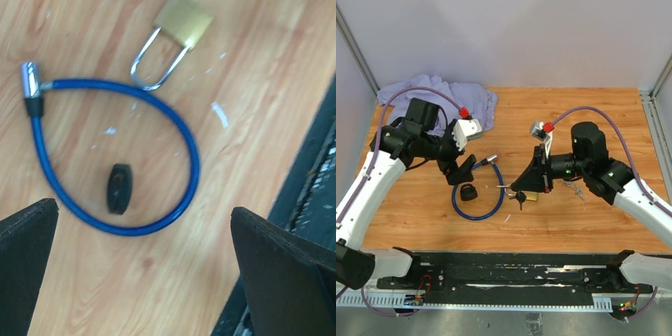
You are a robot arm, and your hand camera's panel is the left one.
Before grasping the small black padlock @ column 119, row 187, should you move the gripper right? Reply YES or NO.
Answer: NO
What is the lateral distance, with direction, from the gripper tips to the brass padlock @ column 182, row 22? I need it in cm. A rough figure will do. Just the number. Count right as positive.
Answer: 4
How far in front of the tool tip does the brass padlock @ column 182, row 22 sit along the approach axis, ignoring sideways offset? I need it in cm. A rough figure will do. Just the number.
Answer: 28
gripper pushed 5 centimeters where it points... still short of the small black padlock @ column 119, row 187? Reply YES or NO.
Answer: YES
